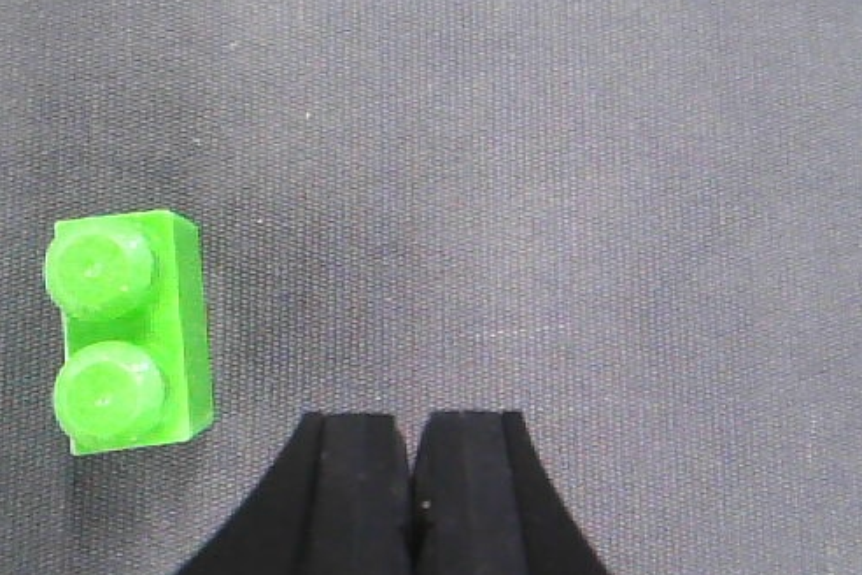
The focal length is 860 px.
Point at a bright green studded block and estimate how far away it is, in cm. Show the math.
Position in the image: (123, 276)
Endpoints: (117, 214), (137, 446)
Size in pixels = √((137 - 117)² + (446 - 214)²) = 233 px
True size ≈ 5.8 cm
Distance from the camera = focal length · true size / size in pixels = 860 · 5.8 / 233 = 21.4 cm
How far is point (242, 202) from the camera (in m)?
0.261
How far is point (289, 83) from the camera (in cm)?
26.4
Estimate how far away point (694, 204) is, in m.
0.262
